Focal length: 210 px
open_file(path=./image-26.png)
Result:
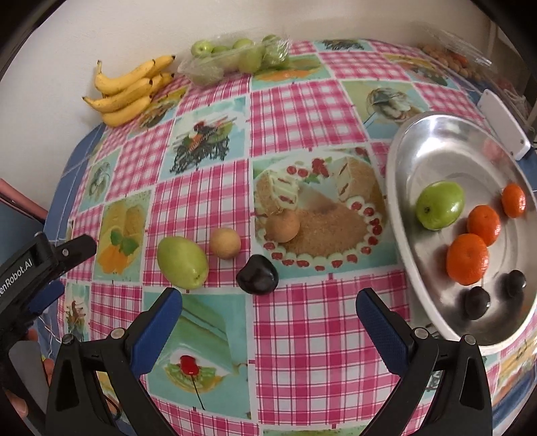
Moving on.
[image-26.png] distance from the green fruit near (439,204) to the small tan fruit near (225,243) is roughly 16.5 cm
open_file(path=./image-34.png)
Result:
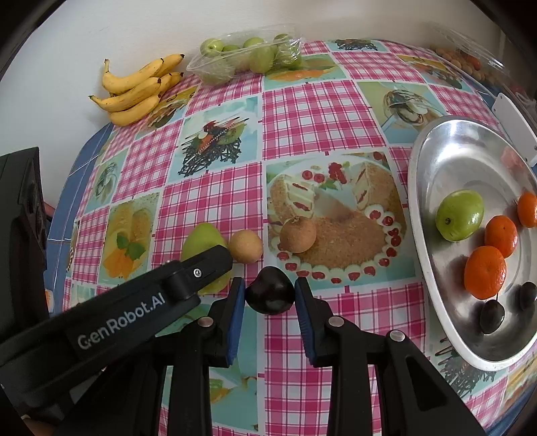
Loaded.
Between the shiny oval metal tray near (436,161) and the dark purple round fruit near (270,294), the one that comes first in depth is the dark purple round fruit.
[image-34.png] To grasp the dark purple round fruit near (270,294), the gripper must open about 2.7 cm.
